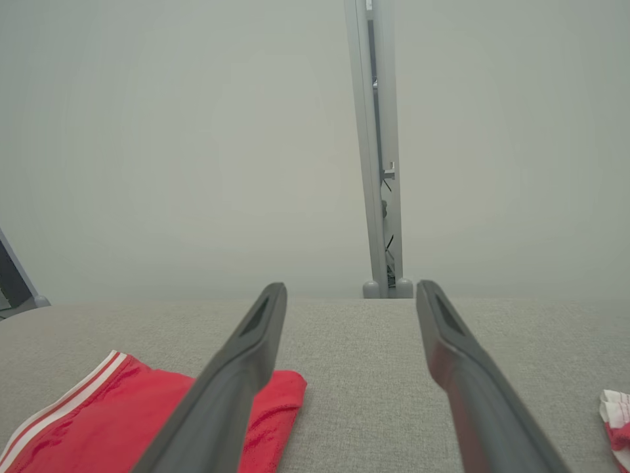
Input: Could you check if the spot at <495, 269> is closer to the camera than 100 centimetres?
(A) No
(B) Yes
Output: B
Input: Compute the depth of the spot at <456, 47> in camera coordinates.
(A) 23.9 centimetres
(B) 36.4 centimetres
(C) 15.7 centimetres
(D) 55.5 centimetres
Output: D
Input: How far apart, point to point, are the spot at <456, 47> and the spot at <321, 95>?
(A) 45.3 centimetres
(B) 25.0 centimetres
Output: B
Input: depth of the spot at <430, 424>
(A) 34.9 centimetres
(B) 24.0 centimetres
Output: B
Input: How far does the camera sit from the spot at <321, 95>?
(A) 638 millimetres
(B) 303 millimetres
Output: A
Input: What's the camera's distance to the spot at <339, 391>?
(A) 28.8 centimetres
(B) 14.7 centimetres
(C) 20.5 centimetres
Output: A
